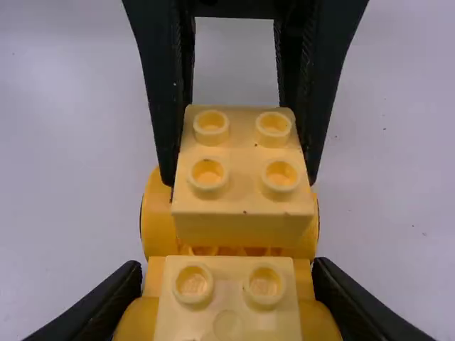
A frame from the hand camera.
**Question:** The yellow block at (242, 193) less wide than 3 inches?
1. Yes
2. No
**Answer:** 1

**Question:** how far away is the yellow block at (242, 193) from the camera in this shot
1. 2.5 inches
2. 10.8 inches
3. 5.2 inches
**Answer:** 1

